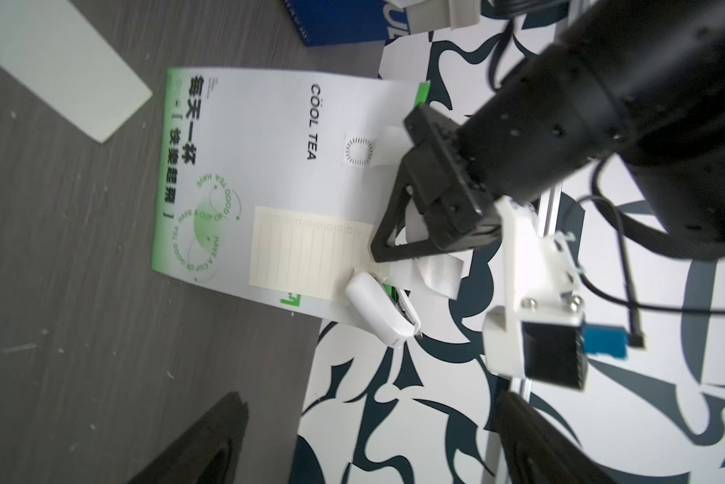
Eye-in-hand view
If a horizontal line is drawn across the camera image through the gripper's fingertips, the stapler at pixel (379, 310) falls above it.
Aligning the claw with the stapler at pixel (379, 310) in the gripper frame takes 0.2 cm left and 3.9 cm down.
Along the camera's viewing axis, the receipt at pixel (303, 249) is 24.2 cm out.
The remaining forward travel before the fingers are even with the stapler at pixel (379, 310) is 9.7 cm.
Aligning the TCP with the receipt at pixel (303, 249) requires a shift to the left.
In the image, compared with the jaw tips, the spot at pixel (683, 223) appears higher.
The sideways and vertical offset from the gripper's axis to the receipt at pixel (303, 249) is 6.9 cm left and 2.2 cm down.
